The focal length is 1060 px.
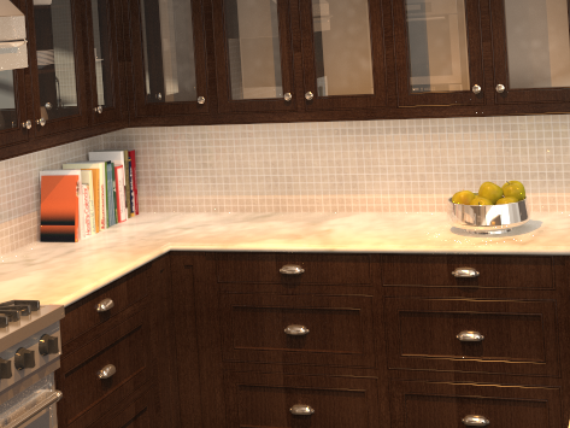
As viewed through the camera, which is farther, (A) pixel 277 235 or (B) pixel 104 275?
(A) pixel 277 235

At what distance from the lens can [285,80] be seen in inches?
172

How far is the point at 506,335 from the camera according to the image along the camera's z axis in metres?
3.97

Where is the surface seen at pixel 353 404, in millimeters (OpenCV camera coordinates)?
(260, 706, 4218)

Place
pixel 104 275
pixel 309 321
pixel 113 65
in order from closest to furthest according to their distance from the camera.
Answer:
pixel 104 275, pixel 309 321, pixel 113 65

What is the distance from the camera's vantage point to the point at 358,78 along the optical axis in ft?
14.0

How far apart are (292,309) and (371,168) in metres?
0.77

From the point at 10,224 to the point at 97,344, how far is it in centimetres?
80

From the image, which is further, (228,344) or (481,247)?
(228,344)

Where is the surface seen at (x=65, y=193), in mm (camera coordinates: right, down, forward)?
(-907, -87, 4463)

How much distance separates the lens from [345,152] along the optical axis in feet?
15.3

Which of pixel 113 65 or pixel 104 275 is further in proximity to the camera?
pixel 113 65

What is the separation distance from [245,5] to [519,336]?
1689mm

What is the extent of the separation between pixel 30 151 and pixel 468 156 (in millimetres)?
1786

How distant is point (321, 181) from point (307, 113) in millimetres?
450

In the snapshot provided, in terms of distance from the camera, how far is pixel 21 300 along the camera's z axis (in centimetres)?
346

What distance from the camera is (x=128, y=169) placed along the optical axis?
4893mm

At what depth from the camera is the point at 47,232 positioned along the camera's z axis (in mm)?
4498

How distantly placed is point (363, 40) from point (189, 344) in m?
1.39

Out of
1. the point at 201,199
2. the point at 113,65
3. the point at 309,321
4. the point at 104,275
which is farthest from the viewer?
the point at 201,199

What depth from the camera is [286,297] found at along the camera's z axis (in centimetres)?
422

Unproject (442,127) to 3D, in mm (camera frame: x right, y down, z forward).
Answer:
(666, -363, 4491)

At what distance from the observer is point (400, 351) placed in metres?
4.10
